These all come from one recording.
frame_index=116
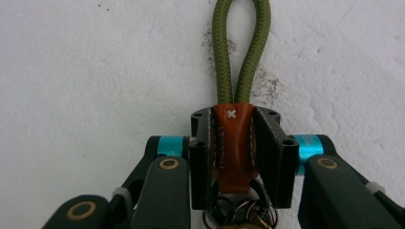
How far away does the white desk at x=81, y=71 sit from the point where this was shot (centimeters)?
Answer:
11.9
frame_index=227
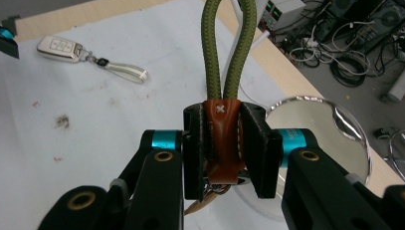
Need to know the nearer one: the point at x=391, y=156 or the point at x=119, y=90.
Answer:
point at x=119, y=90
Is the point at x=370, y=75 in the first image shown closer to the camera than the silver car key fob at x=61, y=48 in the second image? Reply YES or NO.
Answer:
YES.
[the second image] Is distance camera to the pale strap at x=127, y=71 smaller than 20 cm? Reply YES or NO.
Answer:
NO.
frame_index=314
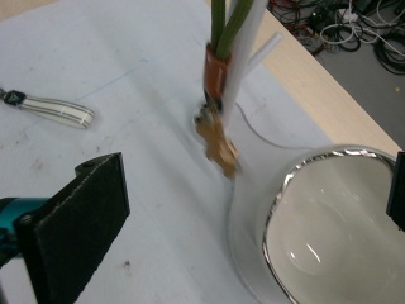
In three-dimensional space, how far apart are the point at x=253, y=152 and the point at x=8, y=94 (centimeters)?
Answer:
25.1
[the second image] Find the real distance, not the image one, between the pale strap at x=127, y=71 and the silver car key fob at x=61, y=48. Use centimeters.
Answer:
11.8
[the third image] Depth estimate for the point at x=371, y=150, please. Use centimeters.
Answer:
18.1
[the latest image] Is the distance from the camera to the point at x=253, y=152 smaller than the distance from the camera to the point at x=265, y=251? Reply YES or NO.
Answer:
NO.
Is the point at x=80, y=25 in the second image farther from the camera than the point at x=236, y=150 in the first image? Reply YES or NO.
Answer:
YES.
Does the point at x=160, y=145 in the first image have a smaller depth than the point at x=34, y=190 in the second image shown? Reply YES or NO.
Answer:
YES.
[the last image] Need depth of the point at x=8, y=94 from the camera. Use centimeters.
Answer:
28.9
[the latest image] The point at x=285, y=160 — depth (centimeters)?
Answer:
27.6
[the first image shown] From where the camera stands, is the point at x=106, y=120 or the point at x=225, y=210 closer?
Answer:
point at x=225, y=210
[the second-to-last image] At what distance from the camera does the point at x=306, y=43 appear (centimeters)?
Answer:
135.1
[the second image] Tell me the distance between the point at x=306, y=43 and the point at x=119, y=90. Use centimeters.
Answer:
134.3
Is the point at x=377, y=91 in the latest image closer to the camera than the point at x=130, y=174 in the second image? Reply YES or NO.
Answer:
NO.
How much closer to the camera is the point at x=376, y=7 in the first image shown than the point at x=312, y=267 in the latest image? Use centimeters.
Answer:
13.1
